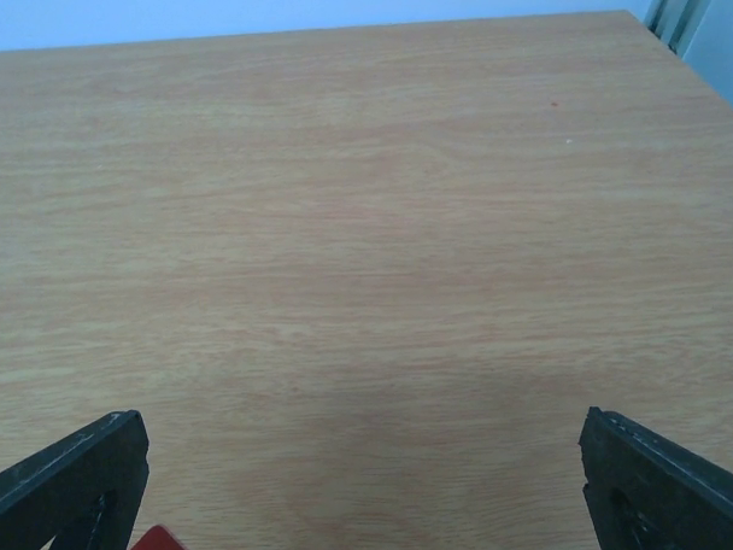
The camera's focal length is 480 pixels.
> Let me know how far beyond the spot at pixel (65, 543) the spot at pixel (537, 239) sits along the viewing direction.
14.8 cm
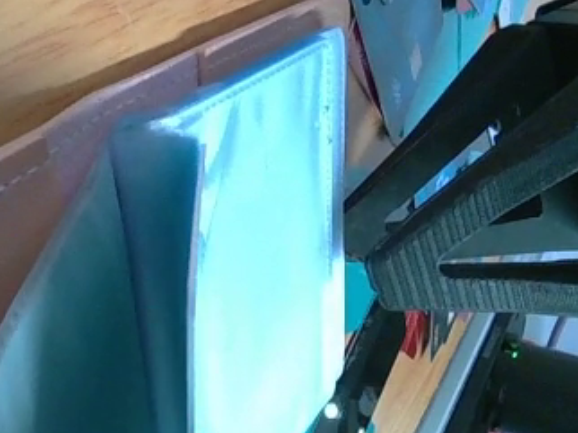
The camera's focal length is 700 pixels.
> Let me know how far beyond the spot at pixel (131, 412) the spot at pixel (237, 367) sits along the viewing direction.
2.4 cm
